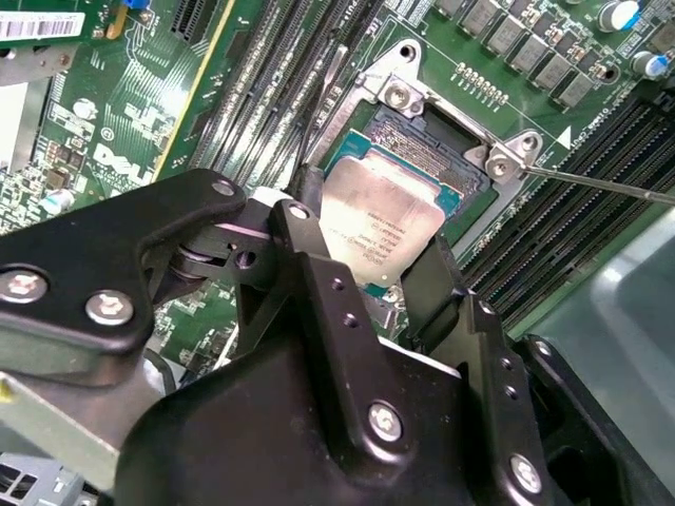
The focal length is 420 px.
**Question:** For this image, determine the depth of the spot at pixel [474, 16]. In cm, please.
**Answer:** ~13.3 centimetres.

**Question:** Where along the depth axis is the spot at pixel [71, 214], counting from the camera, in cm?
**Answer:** ~7.6 centimetres.

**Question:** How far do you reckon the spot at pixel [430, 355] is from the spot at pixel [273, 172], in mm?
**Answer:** ~92 millimetres.

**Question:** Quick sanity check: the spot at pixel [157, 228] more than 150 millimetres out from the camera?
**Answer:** No.

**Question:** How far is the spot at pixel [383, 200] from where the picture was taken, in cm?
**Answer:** ~14.5 centimetres.

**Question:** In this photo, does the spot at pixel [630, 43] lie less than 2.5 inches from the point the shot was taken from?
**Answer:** No.

